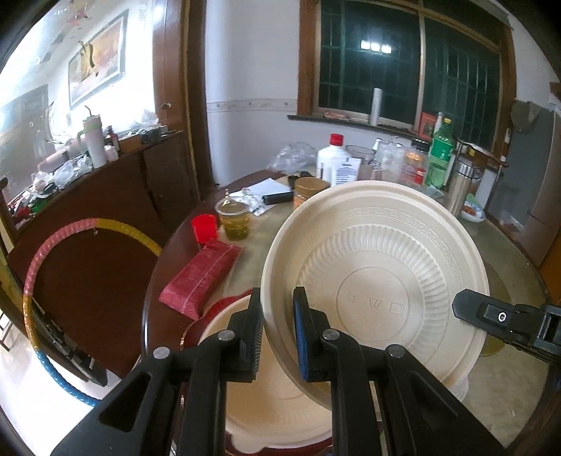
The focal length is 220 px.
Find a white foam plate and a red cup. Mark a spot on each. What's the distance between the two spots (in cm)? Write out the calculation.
White foam plate: pixel (267, 412), depth ≈ 13.5 cm
Red cup: pixel (205, 228), depth ≈ 43.3 cm
Gap in the image plane ≈ 21.5 cm
Depth gap = 43.3 - 13.5 = 29.8 cm
Distance = √(gap in the image plane² + depth gap²) = √(21.5² + 29.8²) = 36.7 cm
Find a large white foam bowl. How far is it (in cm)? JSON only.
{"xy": [378, 257], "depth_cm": 15.1}
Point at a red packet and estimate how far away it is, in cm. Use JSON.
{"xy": [188, 293], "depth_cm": 31.6}
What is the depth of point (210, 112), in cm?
155.5
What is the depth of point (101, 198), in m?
0.719
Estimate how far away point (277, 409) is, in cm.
13.9
